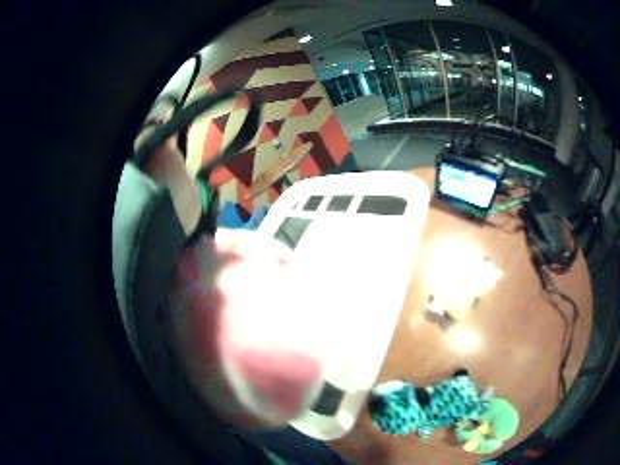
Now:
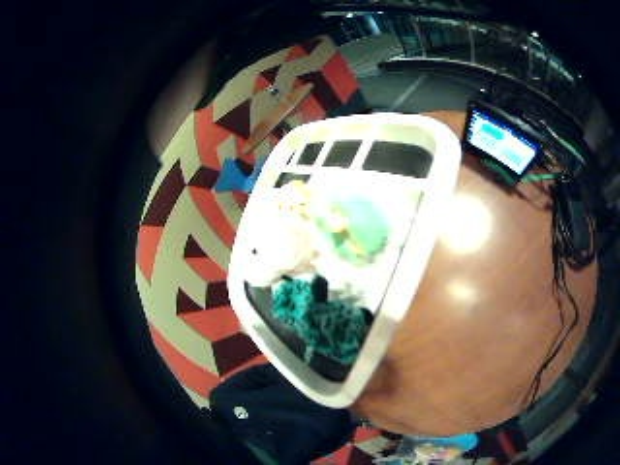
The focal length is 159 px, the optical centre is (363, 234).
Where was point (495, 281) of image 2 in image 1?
[480, 304]
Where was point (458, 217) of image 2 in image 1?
[438, 256]
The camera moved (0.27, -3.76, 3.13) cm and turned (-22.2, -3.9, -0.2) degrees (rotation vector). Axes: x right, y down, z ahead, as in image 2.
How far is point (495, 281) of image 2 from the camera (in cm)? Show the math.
Same point in image 1: (480, 304)
Lens distortion: too large to triangulate
Estimated depth ≈ 18.3 cm
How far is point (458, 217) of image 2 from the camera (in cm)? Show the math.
Same point in image 1: (438, 256)
Lens distortion: too large to triangulate
Estimated depth ≈ 24.0 cm
